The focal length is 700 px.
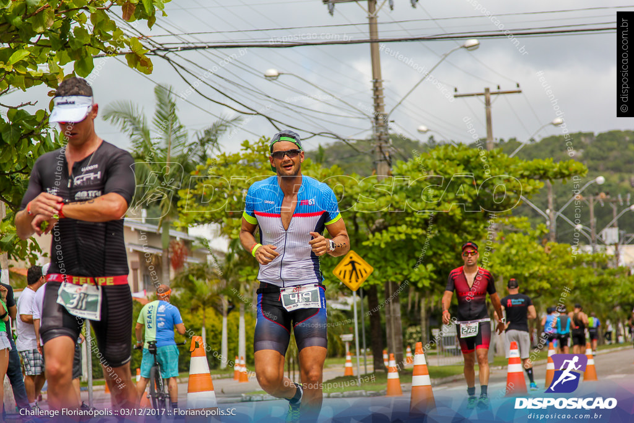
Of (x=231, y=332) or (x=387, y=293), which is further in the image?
(x=231, y=332)

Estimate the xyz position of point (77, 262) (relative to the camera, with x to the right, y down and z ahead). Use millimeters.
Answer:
(-1371, 294, 4027)

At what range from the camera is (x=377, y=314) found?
18969 millimetres

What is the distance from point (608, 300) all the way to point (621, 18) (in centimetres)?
4540

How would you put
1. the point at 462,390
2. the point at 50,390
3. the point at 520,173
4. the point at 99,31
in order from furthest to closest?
the point at 520,173, the point at 462,390, the point at 99,31, the point at 50,390

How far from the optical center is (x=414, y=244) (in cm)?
1644

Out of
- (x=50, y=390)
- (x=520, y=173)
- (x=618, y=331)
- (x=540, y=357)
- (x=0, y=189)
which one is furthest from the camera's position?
(x=618, y=331)

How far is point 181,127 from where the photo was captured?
20188mm

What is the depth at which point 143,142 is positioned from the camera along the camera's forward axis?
20.9 meters

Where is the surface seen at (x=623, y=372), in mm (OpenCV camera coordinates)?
(7161, 3765, 16438)

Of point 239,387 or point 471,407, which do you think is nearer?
point 471,407

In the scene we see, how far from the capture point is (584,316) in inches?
806

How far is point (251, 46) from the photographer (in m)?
11.9

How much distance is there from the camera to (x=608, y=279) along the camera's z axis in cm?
4231

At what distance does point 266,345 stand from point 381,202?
35.4 ft

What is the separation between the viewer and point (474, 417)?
18.5 feet

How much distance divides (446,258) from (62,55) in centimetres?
1255

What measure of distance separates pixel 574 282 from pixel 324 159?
18918 mm

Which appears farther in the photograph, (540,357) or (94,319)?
(540,357)

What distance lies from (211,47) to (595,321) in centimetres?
2935

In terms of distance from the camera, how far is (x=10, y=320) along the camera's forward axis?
8.15 metres

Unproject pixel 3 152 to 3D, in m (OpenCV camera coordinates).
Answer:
(-2.68, -0.50, 6.01)

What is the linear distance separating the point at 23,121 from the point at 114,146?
2.27 meters
